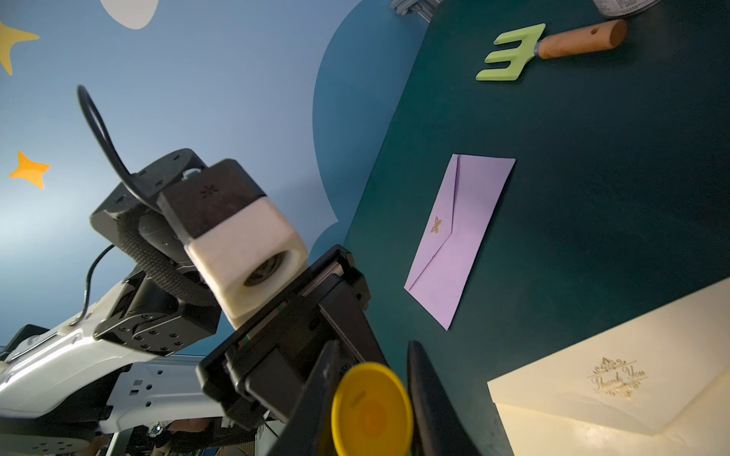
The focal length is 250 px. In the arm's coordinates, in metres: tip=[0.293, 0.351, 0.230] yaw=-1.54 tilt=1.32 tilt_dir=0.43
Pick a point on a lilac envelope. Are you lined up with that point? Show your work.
Lilac envelope: pixel (475, 178)
Spot straight below the gripper: (616, 389)
Gap right in the image ≈ -0.050 m
Gap up in the image ≈ 0.240 m
Image right, in the arm's axes = (cos(yaw), sin(yaw)) = (cos(-1.54), sin(-1.54)) = (0.031, -1.000)
Image up, in the arm's axes = (-sin(yaw), cos(yaw)) = (1.000, 0.031)
Move = gap right × image right + gap up × image up = -0.050 × (0.031, -1.000) + 0.240 × (1.000, 0.031) = (0.238, 0.057) m
Target = tip + move = (0.293, 0.351) + (0.238, 0.057) = (0.531, 0.408) m
Distance to move = √(0.238² + 0.057²) = 0.245 m
Lined up (within 0.02 m)? 0.245 ≥ 0.02, so no
